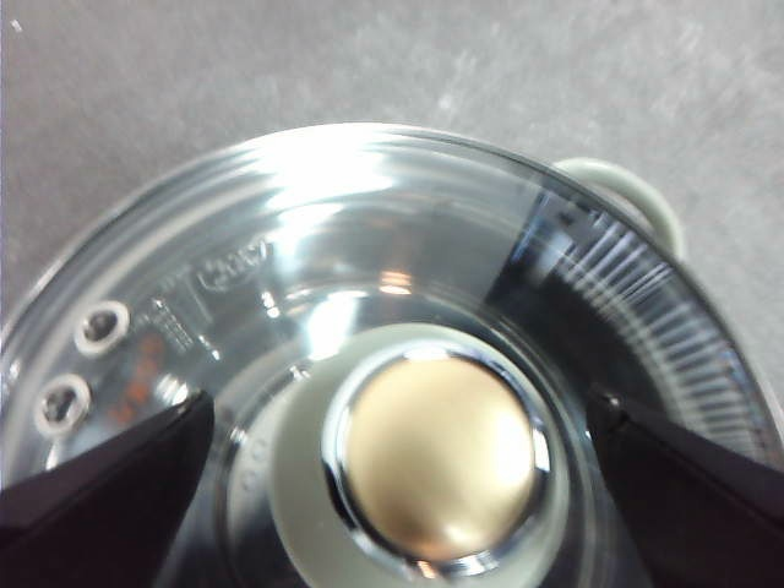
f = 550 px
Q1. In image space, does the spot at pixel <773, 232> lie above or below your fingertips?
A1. above

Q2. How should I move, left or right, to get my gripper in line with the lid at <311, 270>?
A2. left

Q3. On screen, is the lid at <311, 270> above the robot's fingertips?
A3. yes

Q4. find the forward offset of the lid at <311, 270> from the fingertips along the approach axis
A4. about 9 cm

